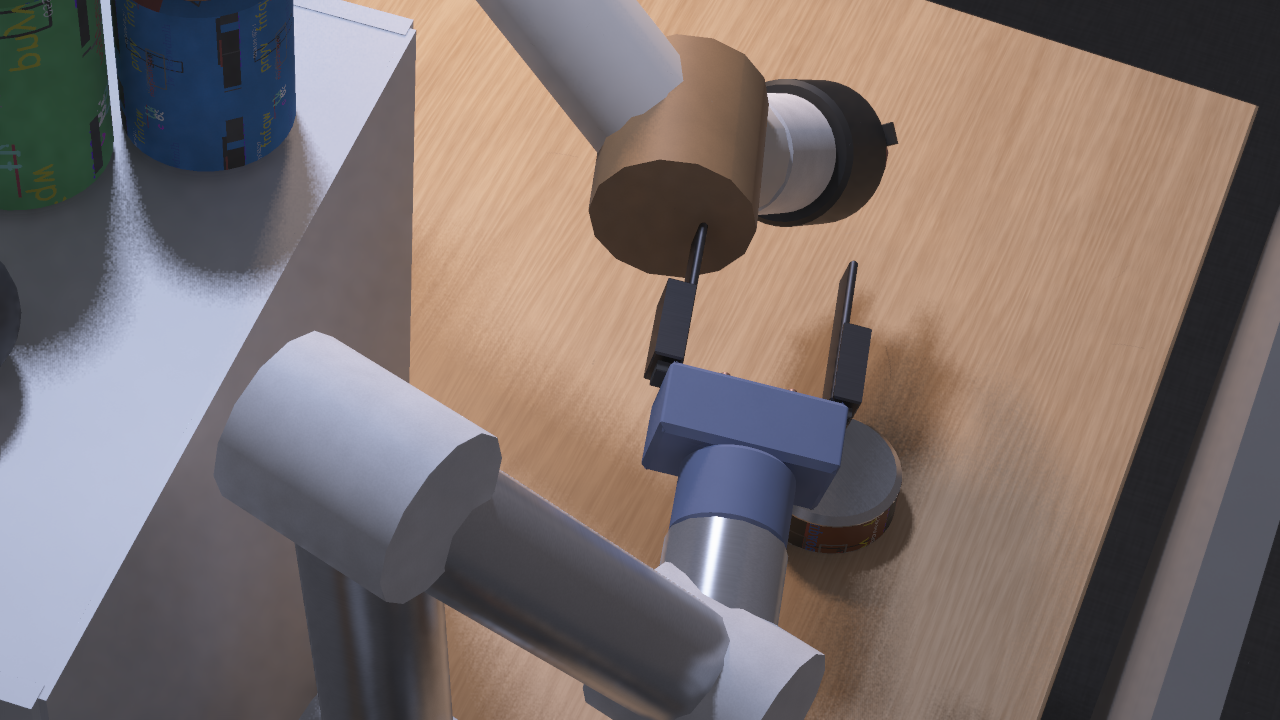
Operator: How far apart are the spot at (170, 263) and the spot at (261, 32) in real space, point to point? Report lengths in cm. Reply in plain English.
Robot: 11.0cm
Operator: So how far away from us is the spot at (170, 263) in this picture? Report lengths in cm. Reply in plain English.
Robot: Close to 119.9cm.
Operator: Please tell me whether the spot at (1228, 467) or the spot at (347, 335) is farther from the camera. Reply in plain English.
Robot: the spot at (347, 335)
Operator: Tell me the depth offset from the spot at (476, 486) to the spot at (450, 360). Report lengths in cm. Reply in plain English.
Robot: It's 58.3cm farther away.
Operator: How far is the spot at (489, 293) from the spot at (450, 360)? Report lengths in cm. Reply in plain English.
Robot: 6.1cm or so.
